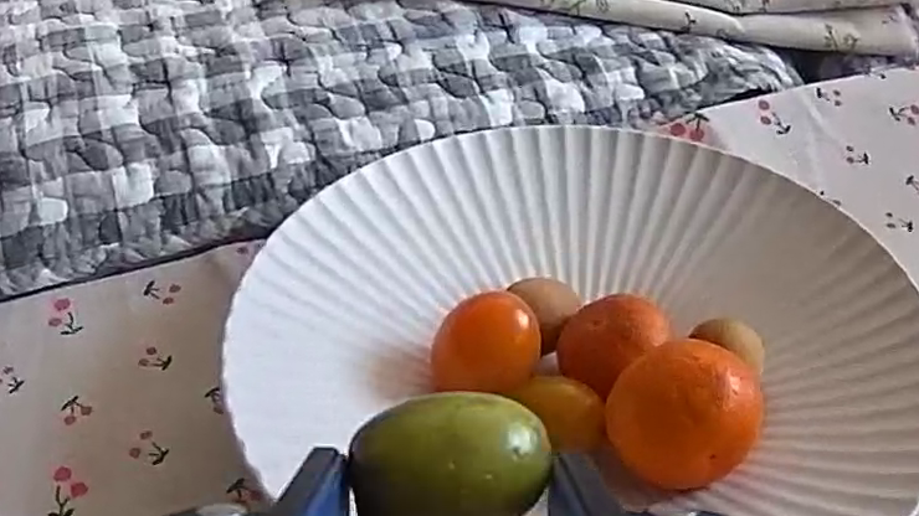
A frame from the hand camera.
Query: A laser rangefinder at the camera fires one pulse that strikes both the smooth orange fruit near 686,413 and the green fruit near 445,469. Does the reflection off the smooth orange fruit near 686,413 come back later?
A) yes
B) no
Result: A
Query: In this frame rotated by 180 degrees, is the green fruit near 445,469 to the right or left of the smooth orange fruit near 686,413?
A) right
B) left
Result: A
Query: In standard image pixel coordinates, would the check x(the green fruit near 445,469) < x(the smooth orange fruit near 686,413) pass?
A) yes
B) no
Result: A
